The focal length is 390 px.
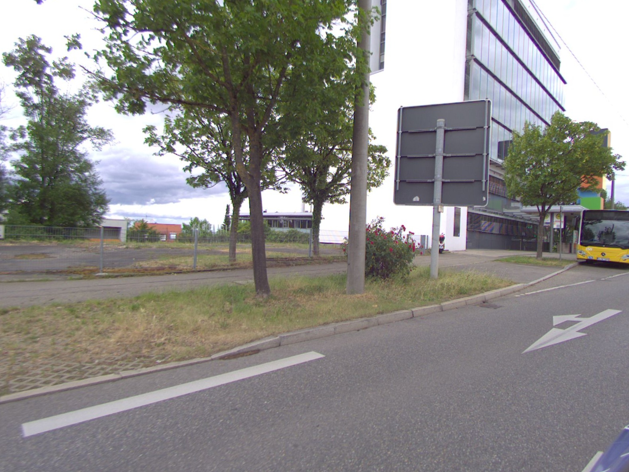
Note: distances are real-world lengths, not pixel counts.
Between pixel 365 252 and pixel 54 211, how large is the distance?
30546 mm

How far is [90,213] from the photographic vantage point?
3201 cm

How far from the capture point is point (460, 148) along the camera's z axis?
11687 mm

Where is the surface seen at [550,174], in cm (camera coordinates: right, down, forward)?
(1155, -290, 1909)

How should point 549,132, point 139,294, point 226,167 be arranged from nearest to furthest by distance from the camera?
point 139,294, point 226,167, point 549,132

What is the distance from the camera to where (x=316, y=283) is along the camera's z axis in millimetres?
9045

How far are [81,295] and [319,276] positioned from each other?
5511mm

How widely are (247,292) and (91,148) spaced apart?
101ft

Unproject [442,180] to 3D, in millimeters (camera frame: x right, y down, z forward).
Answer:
(3805, -1584, 11626)

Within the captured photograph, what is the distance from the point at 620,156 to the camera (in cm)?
1955

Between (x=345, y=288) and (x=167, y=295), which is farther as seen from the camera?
(x=345, y=288)

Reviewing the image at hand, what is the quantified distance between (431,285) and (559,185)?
1372 cm

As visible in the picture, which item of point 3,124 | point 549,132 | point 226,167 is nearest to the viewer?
point 226,167

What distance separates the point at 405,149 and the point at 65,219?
27851 mm

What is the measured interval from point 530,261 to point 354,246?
15131mm

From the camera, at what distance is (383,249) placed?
9.88m

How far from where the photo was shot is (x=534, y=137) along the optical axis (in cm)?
2015

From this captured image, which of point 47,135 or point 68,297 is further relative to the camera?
point 47,135

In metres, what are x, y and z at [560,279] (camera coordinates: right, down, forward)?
(8.47, 1.43, 13.49)

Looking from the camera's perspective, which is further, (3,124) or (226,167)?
(3,124)

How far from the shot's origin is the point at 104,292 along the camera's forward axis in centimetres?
790

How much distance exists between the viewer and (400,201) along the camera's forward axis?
12340 millimetres

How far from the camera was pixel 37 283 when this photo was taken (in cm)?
883
